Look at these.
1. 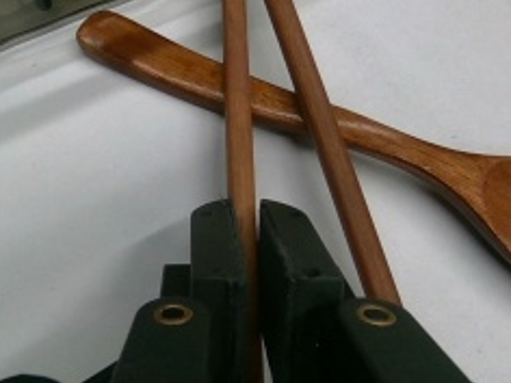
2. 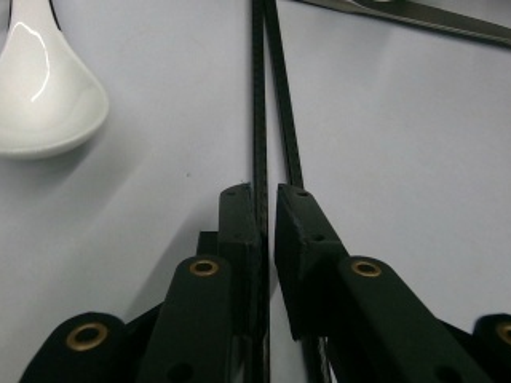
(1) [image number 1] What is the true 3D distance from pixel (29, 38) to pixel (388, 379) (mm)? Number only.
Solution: 137
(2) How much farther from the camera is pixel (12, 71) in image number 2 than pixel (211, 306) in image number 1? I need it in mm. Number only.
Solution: 41
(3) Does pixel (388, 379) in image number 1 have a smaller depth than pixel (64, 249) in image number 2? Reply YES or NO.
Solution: YES
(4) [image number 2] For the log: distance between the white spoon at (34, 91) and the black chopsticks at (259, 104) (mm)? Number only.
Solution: 85
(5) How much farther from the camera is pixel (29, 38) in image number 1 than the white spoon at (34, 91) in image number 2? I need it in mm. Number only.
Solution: 24
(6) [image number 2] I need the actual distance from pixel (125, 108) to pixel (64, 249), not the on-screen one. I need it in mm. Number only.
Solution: 59
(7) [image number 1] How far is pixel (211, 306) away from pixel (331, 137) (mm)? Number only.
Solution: 51
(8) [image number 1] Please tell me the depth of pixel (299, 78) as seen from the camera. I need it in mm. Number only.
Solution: 119
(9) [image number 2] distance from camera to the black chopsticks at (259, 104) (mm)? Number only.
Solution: 147
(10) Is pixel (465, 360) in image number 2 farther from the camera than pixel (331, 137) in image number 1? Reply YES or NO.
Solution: NO
